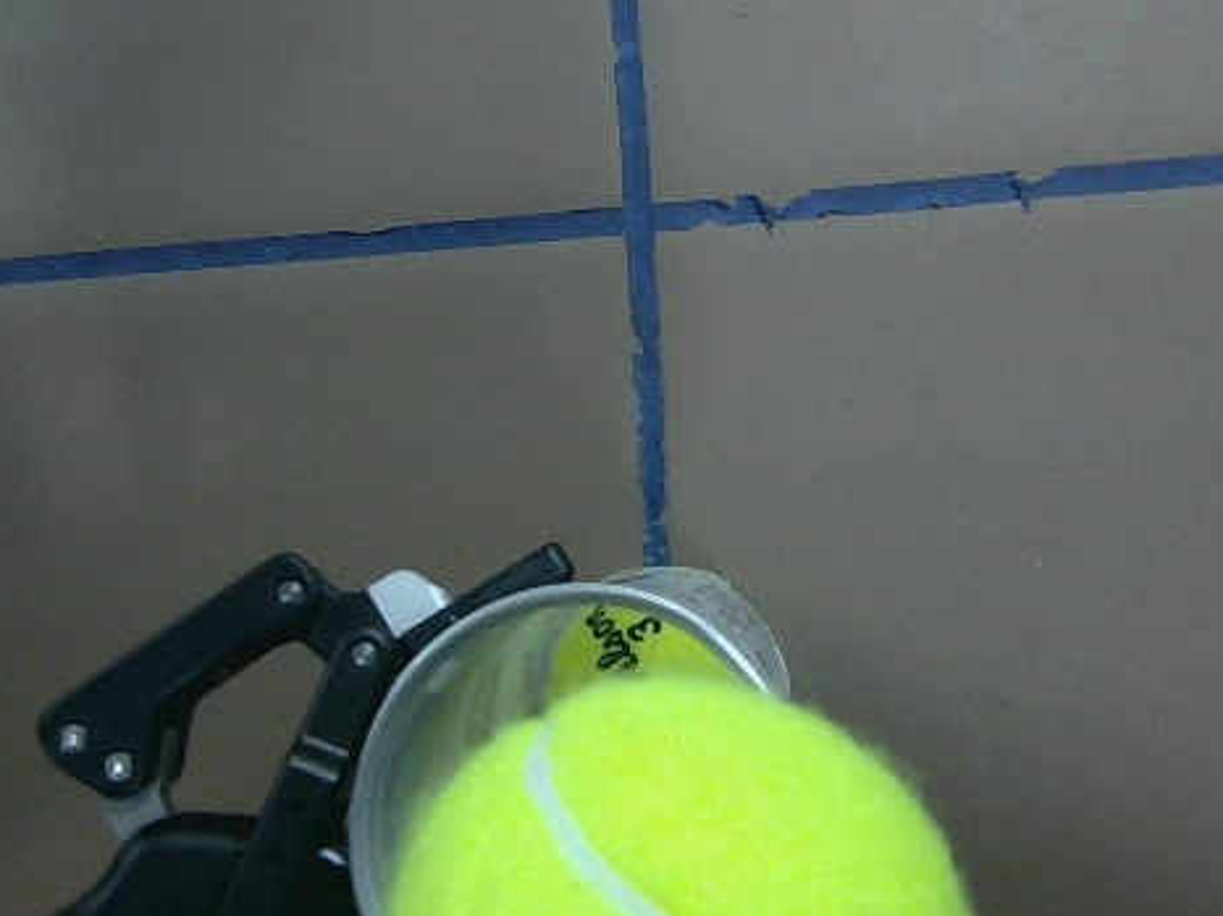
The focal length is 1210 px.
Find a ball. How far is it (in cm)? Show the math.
Location: (681, 862)
Edges: (410, 841), (946, 841)
Size in the image = 946 - 410 = 536 px
Physical size ~ 6.7 cm
Depth = focal length * physical size / size in the image = 1210 * 6.7 / 536 = 15.1 cm
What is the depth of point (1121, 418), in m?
0.385
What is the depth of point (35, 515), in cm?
44.2
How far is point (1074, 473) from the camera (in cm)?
38.6
